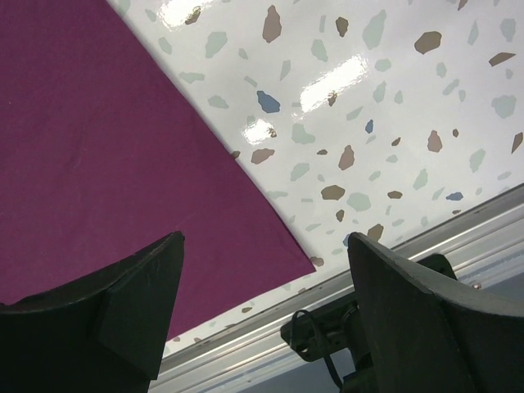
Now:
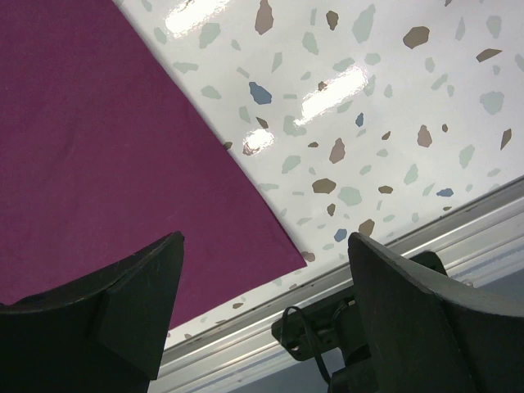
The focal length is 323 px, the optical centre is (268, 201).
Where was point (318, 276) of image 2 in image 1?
[327, 279]
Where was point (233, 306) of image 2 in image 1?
[242, 310]
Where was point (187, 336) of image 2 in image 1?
[196, 339]
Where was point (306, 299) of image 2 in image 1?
[315, 302]
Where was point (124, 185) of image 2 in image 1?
[131, 196]
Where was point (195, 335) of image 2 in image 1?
[204, 338]
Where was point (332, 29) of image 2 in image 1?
[342, 35]
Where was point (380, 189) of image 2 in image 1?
[389, 194]
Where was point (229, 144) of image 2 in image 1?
[237, 153]
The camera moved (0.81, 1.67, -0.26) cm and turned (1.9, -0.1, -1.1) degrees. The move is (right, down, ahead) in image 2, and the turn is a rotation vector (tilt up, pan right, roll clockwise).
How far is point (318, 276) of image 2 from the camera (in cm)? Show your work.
Match in image 1: (327, 279)
Lens distortion: small
Without the rotation = (327, 279) rotated by (-1.9, 0.1, 1.1) degrees = (326, 292)
Shift in y = 292 - 276 = 16 px
Pixels from centre = 292 - 201 = 91 px
Depth = (focal length · move down - pixels from centre · move ahead) / shift = (323 · 1.67 - 91 · (-0.26)) / 16 = (539.41 - (-23.66)) / 16 = 563.07 / 16 = 35.2 cm
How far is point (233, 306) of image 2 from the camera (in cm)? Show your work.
Match in image 1: (242, 310)
Lens distortion: small
Without the rotation = (242, 310) rotated by (-1.9, 0.1, 1.1) degrees = (240, 322)
Shift in y = 322 - 306 = 16 px
Pixels from centre = 322 - 201 = 121 px
Depth = (focal length · move down - pixels from centre · move ahead) / shift = (323 · 1.67 - 121 · (-0.26)) / 16 = (539.41 - (-31.46)) / 16 = 570.87 / 16 = 35.7 cm
